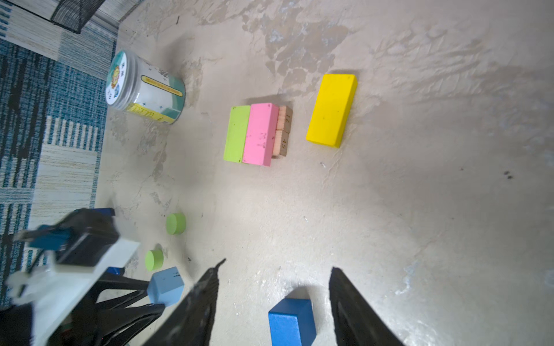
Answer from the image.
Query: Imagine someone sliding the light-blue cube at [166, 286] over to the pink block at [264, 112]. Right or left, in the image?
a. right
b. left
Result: a
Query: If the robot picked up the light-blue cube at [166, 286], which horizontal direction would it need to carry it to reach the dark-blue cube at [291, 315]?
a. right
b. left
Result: a
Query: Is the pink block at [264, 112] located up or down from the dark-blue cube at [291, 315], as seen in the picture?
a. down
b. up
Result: b
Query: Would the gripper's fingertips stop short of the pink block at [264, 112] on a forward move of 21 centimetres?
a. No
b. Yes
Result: a
